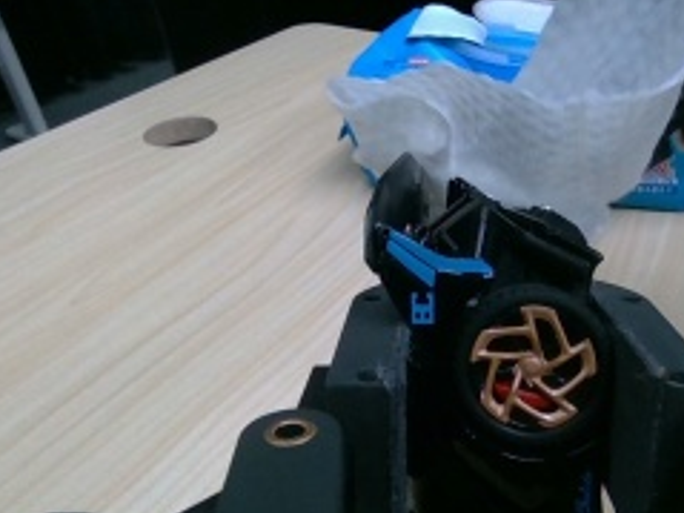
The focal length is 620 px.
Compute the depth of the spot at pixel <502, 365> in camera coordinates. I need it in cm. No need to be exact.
8 cm

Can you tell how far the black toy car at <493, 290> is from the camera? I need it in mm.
86 mm

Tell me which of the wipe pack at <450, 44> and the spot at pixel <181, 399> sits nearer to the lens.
the spot at pixel <181, 399>

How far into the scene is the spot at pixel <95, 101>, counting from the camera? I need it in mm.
2067 mm

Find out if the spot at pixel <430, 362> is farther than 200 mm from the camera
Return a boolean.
false

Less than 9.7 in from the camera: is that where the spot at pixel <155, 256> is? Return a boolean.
false

